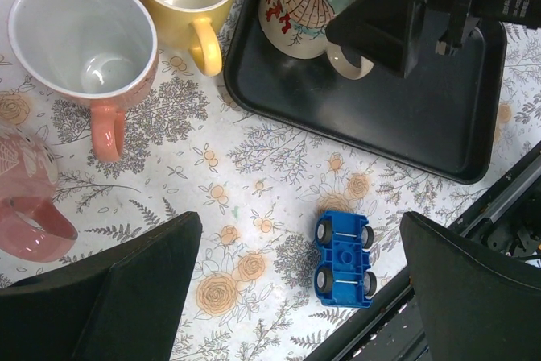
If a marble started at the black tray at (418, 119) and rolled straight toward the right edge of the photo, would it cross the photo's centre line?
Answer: no
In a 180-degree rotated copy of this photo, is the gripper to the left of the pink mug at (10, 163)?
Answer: yes
